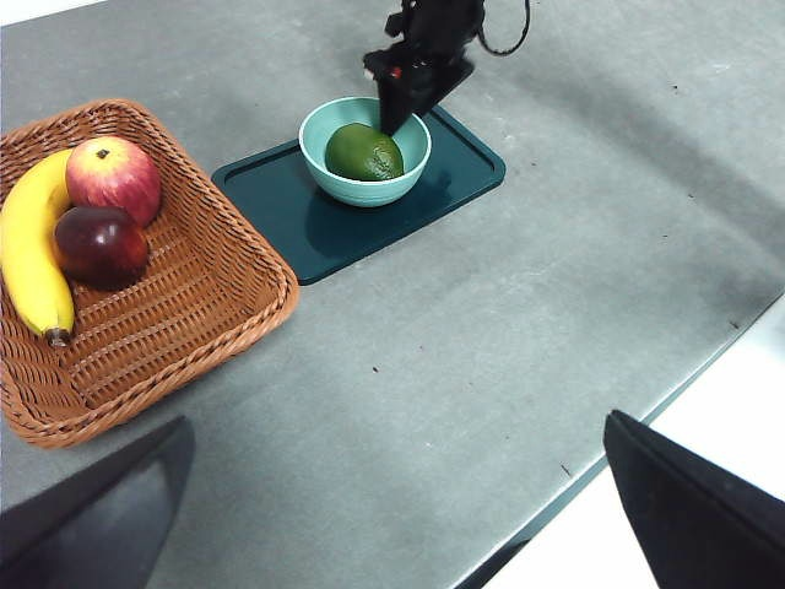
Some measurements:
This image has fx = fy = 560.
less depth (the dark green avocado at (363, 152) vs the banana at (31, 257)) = the banana
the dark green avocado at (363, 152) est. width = 7 cm
